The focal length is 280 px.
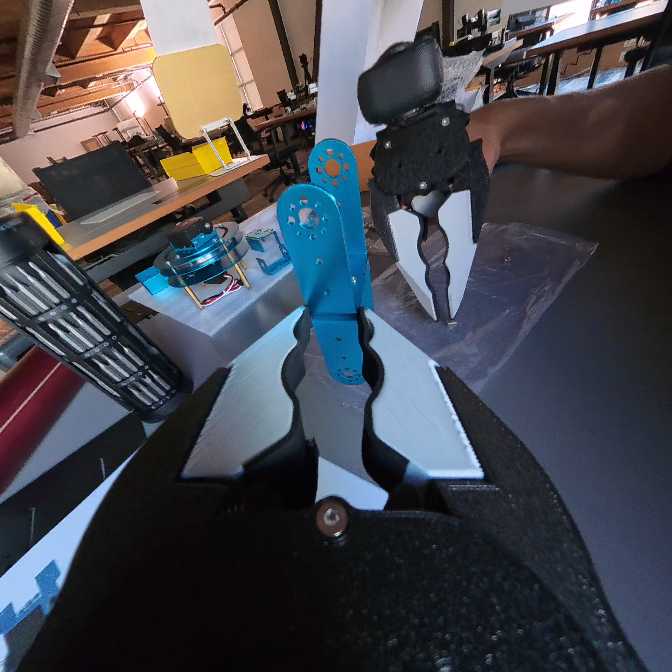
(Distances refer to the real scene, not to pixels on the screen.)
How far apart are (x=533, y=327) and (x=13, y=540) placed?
440 millimetres

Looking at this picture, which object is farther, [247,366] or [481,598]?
[247,366]

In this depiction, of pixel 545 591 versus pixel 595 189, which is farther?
pixel 595 189

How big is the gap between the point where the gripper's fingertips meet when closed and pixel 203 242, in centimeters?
28.8

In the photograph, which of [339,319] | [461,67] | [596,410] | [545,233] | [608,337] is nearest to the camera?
[339,319]

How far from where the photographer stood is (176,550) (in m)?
0.05

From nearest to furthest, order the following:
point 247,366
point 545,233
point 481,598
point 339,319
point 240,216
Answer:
point 481,598 < point 247,366 < point 339,319 < point 545,233 < point 240,216

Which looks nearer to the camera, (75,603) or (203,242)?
(75,603)

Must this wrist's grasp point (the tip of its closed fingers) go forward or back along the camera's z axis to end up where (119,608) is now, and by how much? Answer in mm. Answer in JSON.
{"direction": "back", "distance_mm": 111}

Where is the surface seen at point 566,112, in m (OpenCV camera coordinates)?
(0.233, -0.226, 0.285)

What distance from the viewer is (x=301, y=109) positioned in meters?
3.98

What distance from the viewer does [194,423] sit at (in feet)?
0.24

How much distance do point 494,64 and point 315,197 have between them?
280.0 cm

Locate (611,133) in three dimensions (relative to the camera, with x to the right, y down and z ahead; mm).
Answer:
(285, -209, 292)

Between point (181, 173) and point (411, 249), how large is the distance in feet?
5.23

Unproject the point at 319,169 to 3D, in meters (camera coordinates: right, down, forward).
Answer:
(-0.009, -0.090, 0.153)

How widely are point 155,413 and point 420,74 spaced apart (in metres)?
0.32

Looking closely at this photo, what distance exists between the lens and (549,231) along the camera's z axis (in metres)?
0.32

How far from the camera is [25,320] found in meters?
0.18

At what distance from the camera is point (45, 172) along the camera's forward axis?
1431mm

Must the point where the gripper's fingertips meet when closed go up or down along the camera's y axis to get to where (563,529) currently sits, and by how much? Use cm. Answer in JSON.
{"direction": "down", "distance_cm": 5.1}

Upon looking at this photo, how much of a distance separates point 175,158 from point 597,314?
5.537 feet

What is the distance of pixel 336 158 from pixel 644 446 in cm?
22.8

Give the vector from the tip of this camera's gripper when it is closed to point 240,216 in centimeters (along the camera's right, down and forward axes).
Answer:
(-51.7, -63.6, 138.2)

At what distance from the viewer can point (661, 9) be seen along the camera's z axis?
141.6 centimetres

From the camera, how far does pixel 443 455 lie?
6.7 centimetres

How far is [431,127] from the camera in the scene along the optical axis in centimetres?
21.2
